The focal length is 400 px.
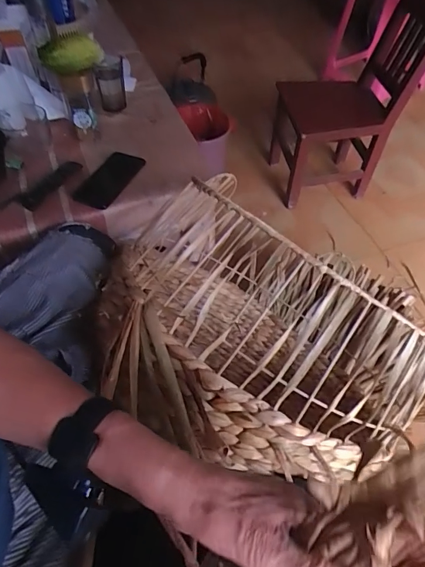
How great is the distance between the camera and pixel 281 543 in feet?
0.847

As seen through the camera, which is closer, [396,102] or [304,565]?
[304,565]

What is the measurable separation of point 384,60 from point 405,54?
0.075 m

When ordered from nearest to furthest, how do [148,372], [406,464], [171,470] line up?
1. [406,464]
2. [171,470]
3. [148,372]

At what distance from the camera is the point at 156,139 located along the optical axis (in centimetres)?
92.6

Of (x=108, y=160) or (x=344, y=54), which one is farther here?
(x=344, y=54)

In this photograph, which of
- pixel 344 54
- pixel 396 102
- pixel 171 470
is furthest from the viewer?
pixel 344 54

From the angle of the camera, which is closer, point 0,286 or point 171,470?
point 171,470

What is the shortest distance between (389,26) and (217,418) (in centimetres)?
118.6

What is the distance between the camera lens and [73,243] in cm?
64.5

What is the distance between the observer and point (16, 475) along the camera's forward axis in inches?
14.91

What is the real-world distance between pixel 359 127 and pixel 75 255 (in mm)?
912

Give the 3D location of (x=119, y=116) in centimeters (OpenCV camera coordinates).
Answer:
(-21.6, -38.8, 93.6)

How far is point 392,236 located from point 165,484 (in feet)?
4.441

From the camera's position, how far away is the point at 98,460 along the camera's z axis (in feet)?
0.985

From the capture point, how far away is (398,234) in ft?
4.609

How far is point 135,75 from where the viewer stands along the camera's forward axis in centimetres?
104.2

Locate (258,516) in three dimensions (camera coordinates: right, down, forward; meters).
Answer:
(0.031, 0.157, 0.271)

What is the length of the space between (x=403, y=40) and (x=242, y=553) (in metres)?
1.289

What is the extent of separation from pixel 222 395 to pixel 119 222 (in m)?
0.493

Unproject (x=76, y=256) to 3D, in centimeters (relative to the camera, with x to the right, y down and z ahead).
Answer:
(-21.4, -4.3, 63.5)

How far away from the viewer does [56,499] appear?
0.315 metres

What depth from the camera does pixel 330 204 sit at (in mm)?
1337
